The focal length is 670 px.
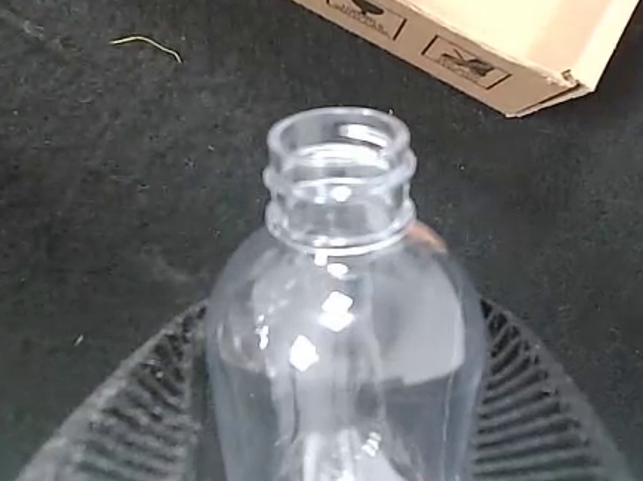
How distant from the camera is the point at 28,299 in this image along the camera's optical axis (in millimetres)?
215

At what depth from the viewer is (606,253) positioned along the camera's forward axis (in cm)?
22.2

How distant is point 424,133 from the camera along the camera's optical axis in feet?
0.719

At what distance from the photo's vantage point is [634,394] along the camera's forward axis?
8.79 inches

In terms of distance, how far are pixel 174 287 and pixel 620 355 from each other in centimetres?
14.8

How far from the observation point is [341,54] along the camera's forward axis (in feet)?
0.712

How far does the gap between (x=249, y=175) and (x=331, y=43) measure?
0.165 ft

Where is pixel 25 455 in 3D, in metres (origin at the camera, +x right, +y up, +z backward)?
(-0.093, -0.068, -0.216)

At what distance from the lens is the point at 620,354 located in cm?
22.3

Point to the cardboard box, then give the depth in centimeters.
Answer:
(354, 9), 19.1 centimeters

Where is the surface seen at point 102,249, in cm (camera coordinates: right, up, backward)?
(-6.9, -0.3, -21.5)

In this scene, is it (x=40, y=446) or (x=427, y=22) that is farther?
(x=40, y=446)

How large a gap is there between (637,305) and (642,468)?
54 mm

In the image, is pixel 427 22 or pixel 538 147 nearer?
pixel 427 22

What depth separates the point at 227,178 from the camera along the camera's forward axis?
0.216m

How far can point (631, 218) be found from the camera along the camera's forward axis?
0.731 feet

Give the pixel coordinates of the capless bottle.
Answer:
(335, 203)

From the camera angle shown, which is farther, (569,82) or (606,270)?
(606,270)

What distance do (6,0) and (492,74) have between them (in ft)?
0.498
